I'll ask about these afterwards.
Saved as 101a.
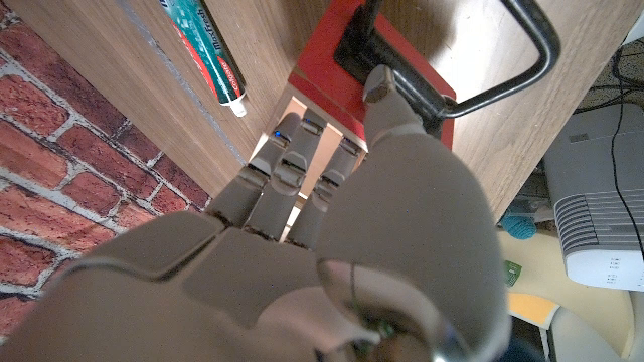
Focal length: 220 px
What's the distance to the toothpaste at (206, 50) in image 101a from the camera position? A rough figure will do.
roughly 244 mm
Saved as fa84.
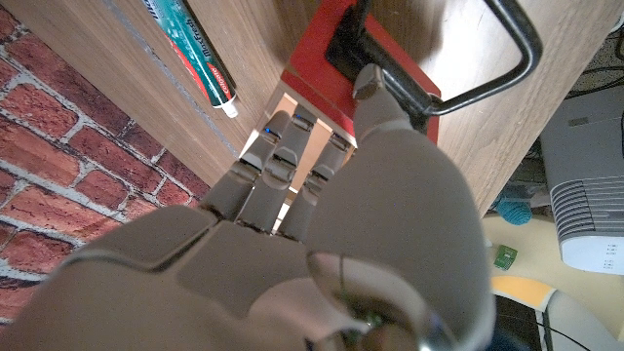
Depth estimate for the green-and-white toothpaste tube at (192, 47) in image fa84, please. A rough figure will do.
roughly 243 mm
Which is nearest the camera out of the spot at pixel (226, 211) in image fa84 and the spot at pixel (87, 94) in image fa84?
the spot at pixel (226, 211) in image fa84
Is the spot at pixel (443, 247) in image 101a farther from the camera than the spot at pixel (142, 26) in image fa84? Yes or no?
no
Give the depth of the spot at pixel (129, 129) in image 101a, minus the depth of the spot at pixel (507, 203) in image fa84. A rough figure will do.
-589 mm
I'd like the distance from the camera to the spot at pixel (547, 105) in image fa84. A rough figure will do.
roughly 187 mm
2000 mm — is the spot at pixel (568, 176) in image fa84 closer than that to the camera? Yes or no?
yes
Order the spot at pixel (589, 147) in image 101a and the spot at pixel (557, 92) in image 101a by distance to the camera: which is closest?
the spot at pixel (557, 92) in image 101a
